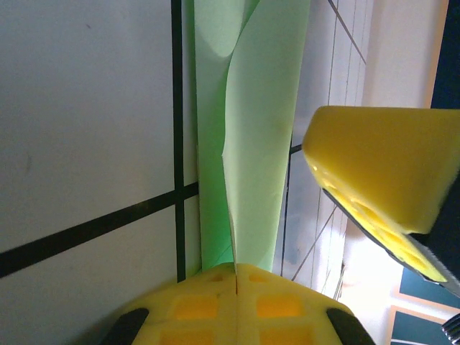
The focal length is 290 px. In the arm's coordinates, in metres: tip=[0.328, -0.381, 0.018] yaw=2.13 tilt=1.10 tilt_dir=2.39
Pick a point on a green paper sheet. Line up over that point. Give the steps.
Green paper sheet: pixel (249, 41)
Going straight down, the gripper lands at: (206, 269)
Error right in the image ≈ 0.017 m
Error up in the image ≈ 0.076 m
Image right, in the arm's axes = (cos(yaw), sin(yaw)) = (cos(2.13), sin(2.13)) = (-0.531, 0.848)
Image up, in the arm's axes = (-sin(yaw), cos(yaw)) = (-0.848, -0.531)
Move = error right · image right + error up · image up = 0.017 · (-0.531, 0.848) + 0.076 · (-0.848, -0.531) = (-0.073, -0.026) m
Goal = tip + move = (0.328, -0.381) + (-0.073, -0.026) = (0.255, -0.407) m
Distance to move = √((-0.073)² + (-0.026)²) = 0.077 m
Lined up before the move (within 0.02 m)? 0.077 ≥ 0.02, so no
